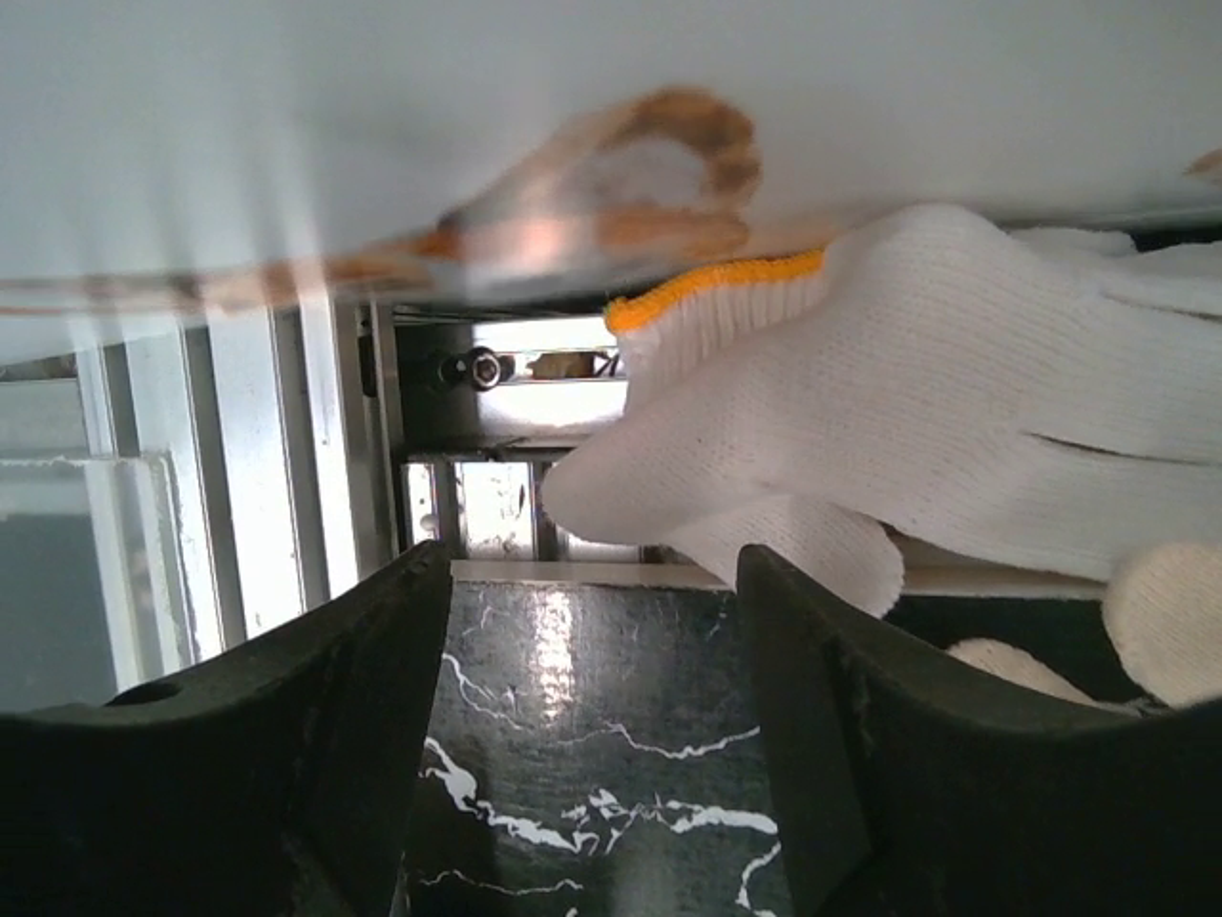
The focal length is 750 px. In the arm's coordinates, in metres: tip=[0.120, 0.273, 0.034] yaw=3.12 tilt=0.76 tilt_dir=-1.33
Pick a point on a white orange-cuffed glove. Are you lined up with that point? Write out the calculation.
White orange-cuffed glove: pixel (898, 421)
Where the gripper would land if lowered vertically: (611, 540)
Gap right in the image ~ 0.057 m
Gap up in the image ~ 0.028 m
Image right, in the arm's axes = (cos(yaw), sin(yaw)) = (cos(3.12), sin(3.12)) = (-1.000, 0.022)
Image up, in the arm's axes = (-sin(yaw), cos(yaw)) = (-0.022, -1.000)
Move = gap right * image right + gap up * image up = 0.057 * (-1.000, 0.022) + 0.028 * (-0.022, -1.000) = (-0.058, -0.027) m
Goal = tip + move = (0.120, 0.273) + (-0.058, -0.027) = (0.062, 0.246) m
Length of the move = sqrt((-0.058)**2 + (-0.027)**2) = 0.064 m
Lined up (within 0.02 m)? 0.064 >= 0.02, so no
